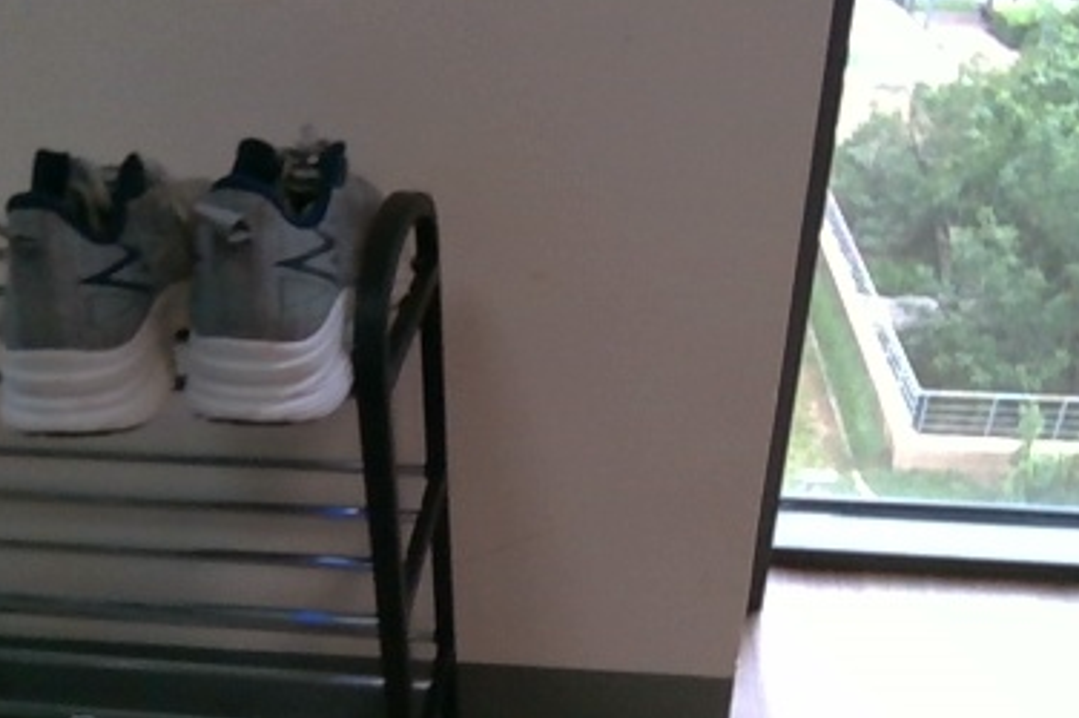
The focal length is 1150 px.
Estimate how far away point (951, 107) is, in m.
1.088
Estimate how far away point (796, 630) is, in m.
1.248
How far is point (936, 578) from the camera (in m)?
1.319
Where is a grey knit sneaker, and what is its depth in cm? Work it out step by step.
Pixel: (99, 245)
Endpoints: (96, 168), (96, 432)
Size in pixels = 432 − 168 = 264 px
Actual size ≈ 13.8 cm
Depth = focal length × actual size / size in pixels = 1150 × 13.8 / 264 = 60.1 cm
